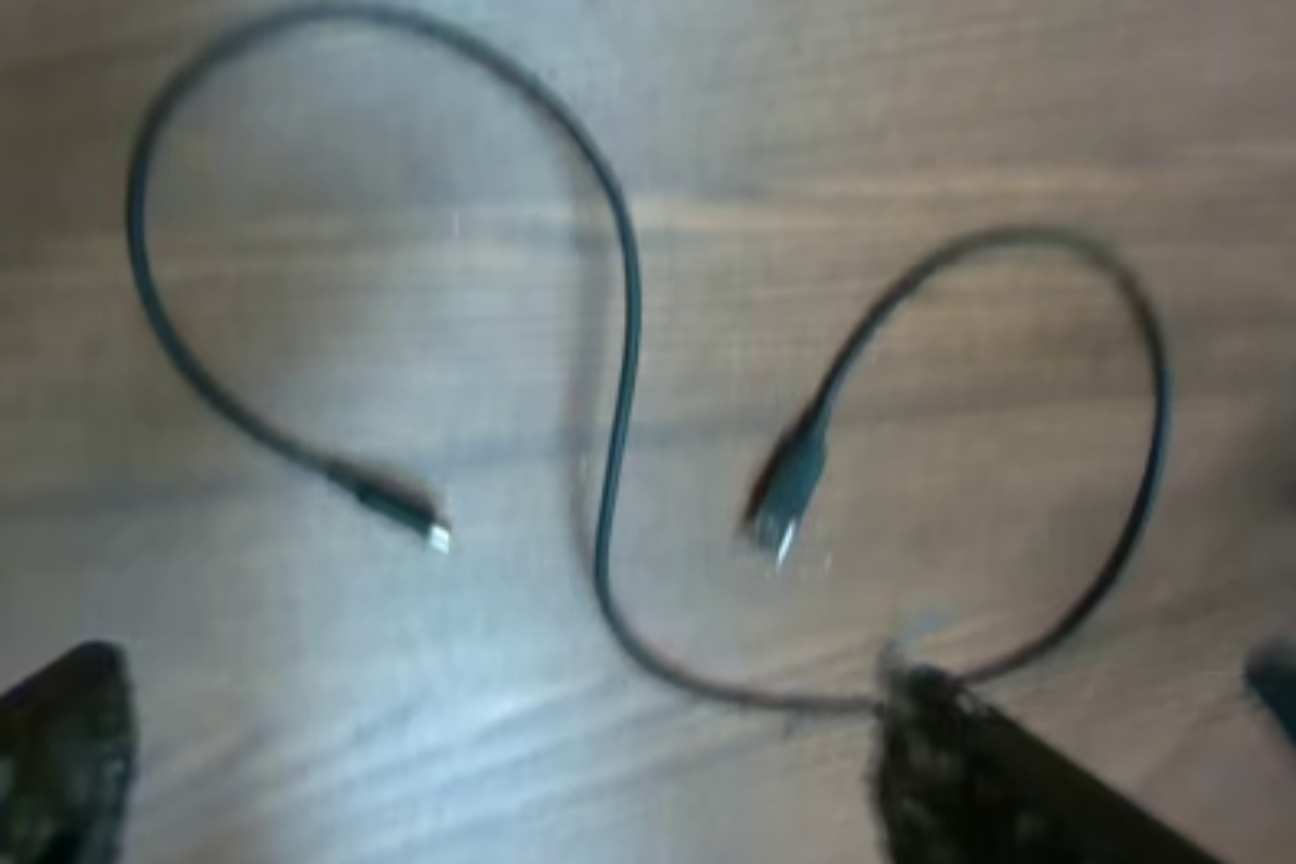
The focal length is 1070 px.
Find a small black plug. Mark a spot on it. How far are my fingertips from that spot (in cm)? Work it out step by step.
Where the fingertips would meet: at (509, 709), depth ≈ 9.5 cm
Small black plug: at (783, 492), depth ≈ 34.9 cm
Ahead = object depth - fingertip depth = 34.9 - 9.5 = 25.4 cm
Right of the fingertips ≈ 8.7 cm
Down from the fingertips ≈ 1.9 cm
Distance = √(ahead² + right² + down²) = √(25.4² + 8.7² + 1.9²) = 26.9 cm
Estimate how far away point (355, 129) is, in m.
0.295
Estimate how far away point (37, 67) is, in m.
0.275
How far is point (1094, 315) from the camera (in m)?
0.360
